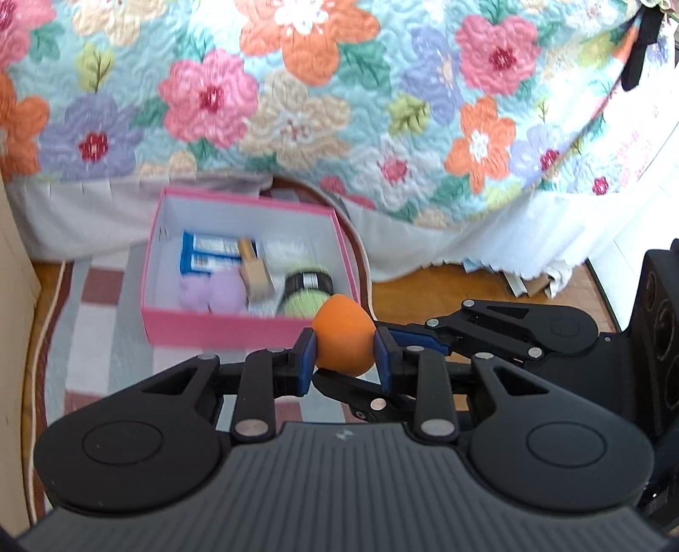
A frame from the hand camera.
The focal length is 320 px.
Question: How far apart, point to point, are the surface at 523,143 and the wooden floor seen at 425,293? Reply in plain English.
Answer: The surface at 523,143 and the wooden floor seen at 425,293 are 38.0 centimetres apart.

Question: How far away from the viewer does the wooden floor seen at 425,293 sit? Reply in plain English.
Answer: The distance from the camera to the wooden floor seen at 425,293 is 68.7 centimetres.

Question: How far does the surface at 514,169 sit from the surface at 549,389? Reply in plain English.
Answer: The distance separating the surface at 549,389 and the surface at 514,169 is roughly 52.8 centimetres.

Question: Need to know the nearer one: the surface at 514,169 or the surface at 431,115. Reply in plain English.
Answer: Looking at the surface at 514,169 and the surface at 431,115, the camera sits closer to the surface at 431,115.

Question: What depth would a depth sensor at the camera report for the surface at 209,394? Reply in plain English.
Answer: The surface at 209,394 lies at roughly 7.8 centimetres from the camera.

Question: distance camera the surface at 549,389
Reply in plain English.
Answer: Along the camera's viewing axis, the surface at 549,389 is 6.5 centimetres out.

